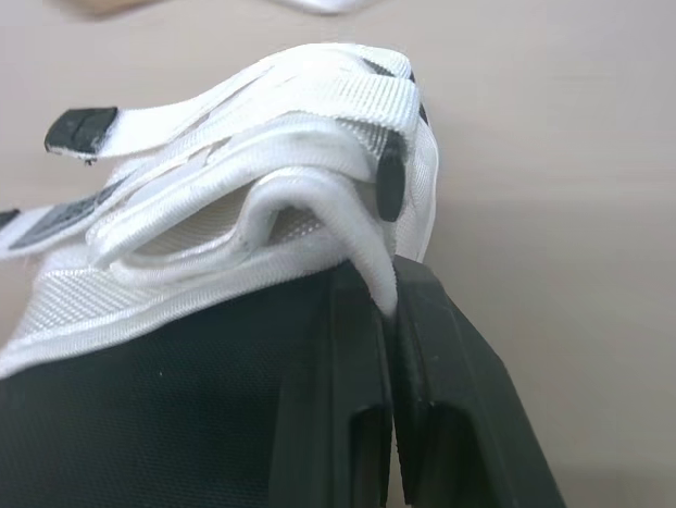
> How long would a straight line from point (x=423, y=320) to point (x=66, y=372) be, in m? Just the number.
0.086
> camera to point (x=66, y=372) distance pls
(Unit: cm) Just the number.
10.1
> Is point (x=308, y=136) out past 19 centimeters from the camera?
no
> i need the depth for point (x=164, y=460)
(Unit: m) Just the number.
0.083
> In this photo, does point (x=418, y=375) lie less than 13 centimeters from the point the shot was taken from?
yes
